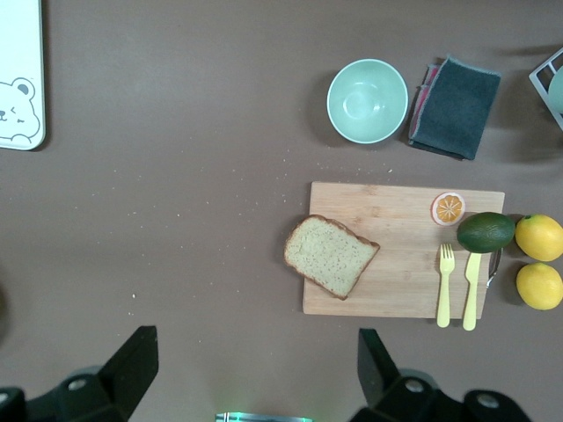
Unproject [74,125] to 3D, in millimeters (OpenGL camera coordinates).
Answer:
(-340, 142, -549)

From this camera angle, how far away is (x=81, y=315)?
0.62m

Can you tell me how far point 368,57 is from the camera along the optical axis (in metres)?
0.54

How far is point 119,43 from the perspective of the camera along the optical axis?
1.720 feet

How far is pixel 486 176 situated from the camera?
0.58 metres

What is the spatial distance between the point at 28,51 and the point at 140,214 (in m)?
0.30

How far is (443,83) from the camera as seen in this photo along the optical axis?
0.53 meters

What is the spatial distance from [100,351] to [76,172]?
336mm

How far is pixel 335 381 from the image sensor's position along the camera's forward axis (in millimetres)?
660

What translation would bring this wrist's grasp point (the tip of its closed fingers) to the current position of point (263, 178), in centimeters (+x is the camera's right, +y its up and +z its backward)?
(-2.3, 11.7, -41.1)

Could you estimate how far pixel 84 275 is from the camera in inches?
23.80

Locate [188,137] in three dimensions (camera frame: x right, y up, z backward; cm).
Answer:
(-15.5, 12.3, -55.7)

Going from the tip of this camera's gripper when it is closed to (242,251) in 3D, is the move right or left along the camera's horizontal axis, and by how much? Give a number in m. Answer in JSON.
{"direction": "left", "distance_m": 0.062}

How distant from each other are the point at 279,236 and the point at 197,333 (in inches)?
9.55

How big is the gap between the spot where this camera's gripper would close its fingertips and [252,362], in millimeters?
537

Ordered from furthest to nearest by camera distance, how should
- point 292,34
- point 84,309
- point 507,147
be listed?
point 84,309, point 507,147, point 292,34

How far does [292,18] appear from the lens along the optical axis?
522mm

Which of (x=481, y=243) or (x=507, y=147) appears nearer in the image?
(x=481, y=243)

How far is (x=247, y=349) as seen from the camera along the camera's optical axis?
0.64 meters

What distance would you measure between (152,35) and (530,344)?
2.856 ft

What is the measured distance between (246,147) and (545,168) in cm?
51.1

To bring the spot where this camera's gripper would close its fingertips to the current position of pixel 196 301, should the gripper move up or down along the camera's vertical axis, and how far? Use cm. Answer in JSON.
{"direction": "down", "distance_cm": 10.3}

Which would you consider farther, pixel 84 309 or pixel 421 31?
pixel 84 309

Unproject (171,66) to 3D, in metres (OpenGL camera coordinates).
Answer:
(-0.176, 0.231, -0.533)

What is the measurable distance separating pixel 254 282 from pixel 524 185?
1.644 ft

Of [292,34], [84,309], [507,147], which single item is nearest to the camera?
[292,34]

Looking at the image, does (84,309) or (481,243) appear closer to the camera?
(481,243)
